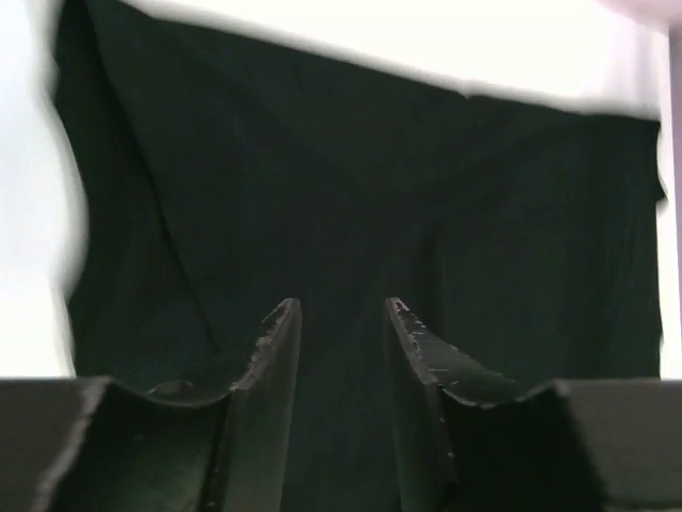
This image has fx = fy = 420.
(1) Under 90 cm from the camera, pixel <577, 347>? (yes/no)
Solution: Yes.
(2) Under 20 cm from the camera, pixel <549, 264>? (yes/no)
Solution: No.
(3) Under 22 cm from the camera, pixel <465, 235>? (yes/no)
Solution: No.
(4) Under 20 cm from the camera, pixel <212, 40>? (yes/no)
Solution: No.
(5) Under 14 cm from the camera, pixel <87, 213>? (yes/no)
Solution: No.
